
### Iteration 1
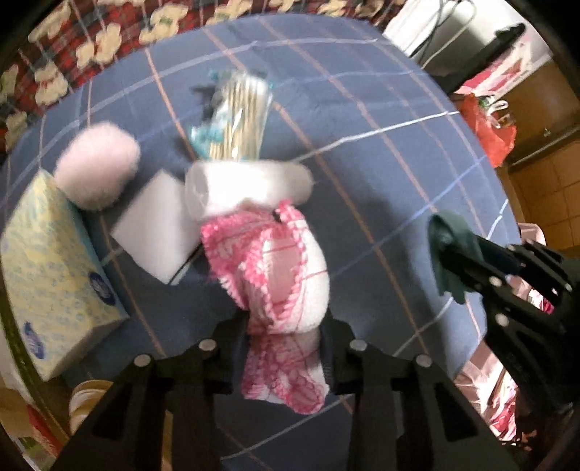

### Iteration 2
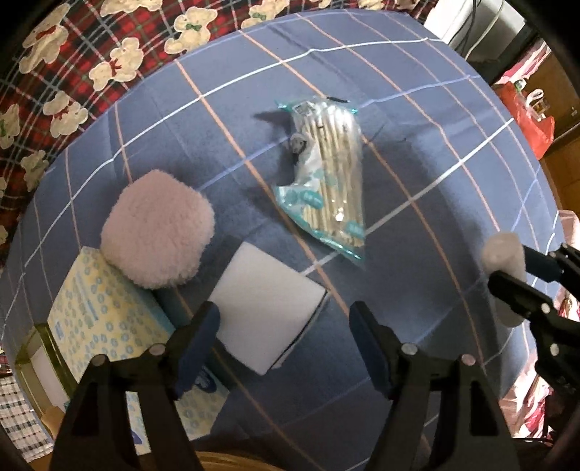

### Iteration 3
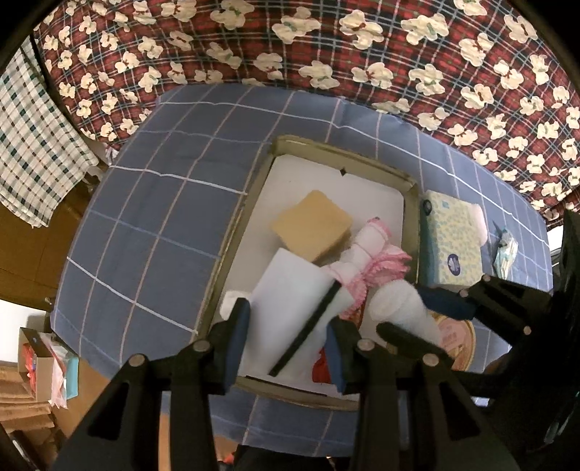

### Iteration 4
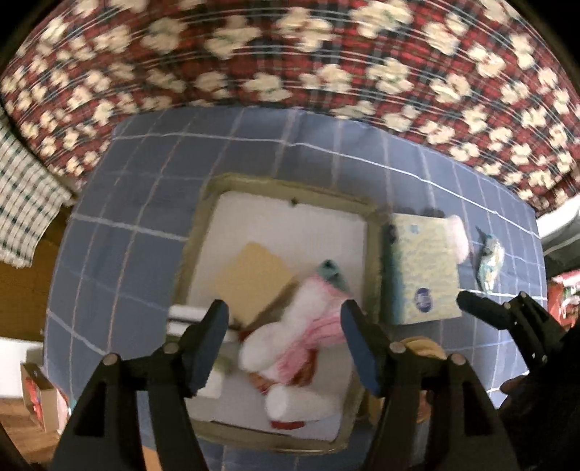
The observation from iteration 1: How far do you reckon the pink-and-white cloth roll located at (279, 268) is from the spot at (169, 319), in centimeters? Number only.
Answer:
9.9
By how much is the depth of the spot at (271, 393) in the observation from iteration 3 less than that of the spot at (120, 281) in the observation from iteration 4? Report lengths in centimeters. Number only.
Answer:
6.1
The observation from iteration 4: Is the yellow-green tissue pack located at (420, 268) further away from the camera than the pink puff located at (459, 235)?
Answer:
No.
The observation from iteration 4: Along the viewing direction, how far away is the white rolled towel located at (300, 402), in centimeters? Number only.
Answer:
15.6
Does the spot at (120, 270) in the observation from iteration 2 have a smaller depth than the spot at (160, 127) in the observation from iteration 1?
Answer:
Yes.
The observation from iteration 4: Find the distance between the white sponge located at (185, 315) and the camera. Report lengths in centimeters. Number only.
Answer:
17.3
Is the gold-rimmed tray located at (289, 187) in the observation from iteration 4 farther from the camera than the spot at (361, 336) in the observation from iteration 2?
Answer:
Yes.
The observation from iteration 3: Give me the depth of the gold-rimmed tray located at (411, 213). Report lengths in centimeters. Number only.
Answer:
24.2
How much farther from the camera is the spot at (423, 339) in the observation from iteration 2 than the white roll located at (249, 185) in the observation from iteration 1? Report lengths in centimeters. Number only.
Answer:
2.4
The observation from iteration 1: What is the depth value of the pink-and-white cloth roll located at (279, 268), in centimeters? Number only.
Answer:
8.6
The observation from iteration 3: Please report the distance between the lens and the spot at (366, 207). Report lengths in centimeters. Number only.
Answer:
27.2
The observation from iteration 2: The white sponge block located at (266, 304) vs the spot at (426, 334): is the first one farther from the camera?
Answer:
No.
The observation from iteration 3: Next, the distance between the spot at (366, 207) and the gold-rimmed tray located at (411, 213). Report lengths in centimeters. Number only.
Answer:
6.2
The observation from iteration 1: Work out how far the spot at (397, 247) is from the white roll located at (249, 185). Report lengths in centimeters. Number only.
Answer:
13.6
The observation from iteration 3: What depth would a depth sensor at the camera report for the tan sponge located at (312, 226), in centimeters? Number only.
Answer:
20.5
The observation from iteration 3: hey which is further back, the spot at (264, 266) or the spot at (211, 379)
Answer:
spot at (264, 266)
